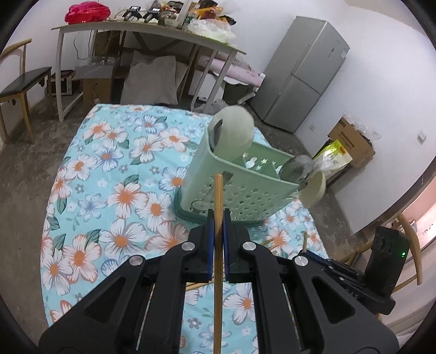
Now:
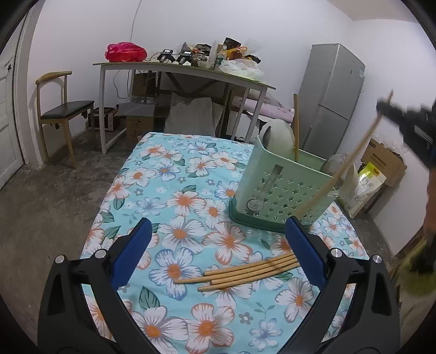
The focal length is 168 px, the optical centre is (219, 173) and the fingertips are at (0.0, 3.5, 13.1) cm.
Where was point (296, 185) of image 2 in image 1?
[248, 191]
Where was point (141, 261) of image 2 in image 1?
[89, 273]
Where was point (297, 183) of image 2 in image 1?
[250, 190]
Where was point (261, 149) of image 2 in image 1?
[207, 151]
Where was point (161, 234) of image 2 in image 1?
[102, 243]
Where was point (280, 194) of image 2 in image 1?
[230, 197]
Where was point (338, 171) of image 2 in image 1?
[301, 176]
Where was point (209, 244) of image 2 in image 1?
[153, 249]
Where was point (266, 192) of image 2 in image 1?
[213, 195]
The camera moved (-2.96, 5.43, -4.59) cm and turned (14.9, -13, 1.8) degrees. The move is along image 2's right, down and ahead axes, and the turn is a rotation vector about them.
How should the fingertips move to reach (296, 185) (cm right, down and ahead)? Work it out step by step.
In image 1: (248, 191)
Lens distortion: small
Corrected for the turn = (248, 191) rotated by (-14.9, 13, -1.8) degrees = (295, 239)
Disparity in y = 239 − 185 = 54 px
Pixels from centre = 239 − 173 = 66 px
Depth = (focal length × move down − pixels from centre × move ahead) ÷ disparity = (168 × 5.43 − 66 × (-4.59)) ÷ 54 = (912.24 − (-302.94)) ÷ 54 = 1215.18 ÷ 54 = 22.5 cm
Right of the camera ≈ 11.2 cm
Down from the camera ≈ 1.8 cm
From the fingertips = (right, down, depth) − fingertips = (11.2, 1.8, 22.5) − (0.0, 3.5, 13.1) = (11.2, -1.7, 9.4) cm
Would the fingertips close on that exact spot? no
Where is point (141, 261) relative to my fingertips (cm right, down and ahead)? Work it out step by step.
In image 1: (89, 273)
Lens distortion: too large to triangulate
Estimated depth ≈ 17.5 cm
Right of the camera ≈ -9.8 cm
Down from the camera ≈ 11.1 cm
From the fingertips = (right, down, depth) − fingertips = (-9.8, 11.1, 17.5) − (0.0, 3.5, 13.1) = (-9.8, 7.6, 4.4) cm
Would the fingertips close on that exact spot? no
